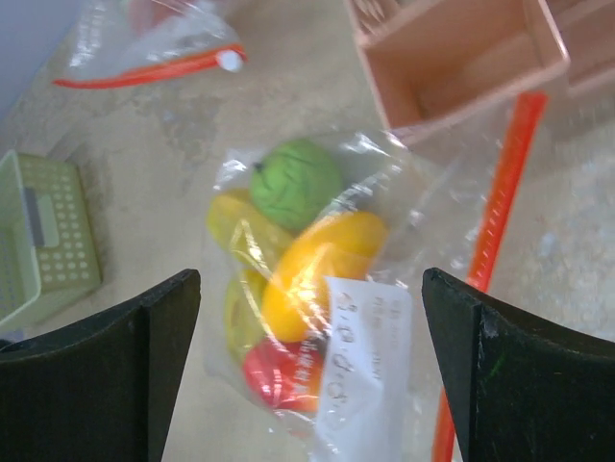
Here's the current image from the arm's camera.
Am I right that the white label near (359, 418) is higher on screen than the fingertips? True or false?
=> False.
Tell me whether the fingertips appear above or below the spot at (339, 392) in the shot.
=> In the shot, the fingertips are above the spot at (339, 392).
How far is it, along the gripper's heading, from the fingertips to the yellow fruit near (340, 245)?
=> 6.9 centimeters.
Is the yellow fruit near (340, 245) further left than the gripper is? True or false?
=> false
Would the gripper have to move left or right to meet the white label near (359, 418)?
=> Confirmed: right.
